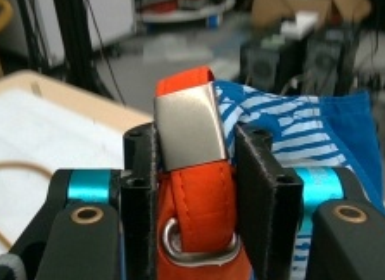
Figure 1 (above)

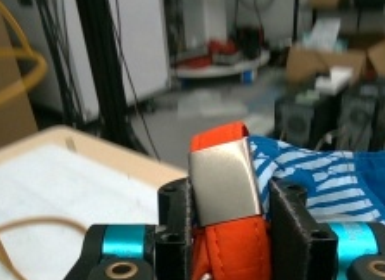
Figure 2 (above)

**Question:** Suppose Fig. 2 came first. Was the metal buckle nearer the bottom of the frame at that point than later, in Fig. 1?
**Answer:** yes

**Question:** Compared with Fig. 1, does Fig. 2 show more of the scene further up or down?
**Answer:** up

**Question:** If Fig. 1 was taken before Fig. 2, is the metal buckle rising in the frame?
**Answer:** no

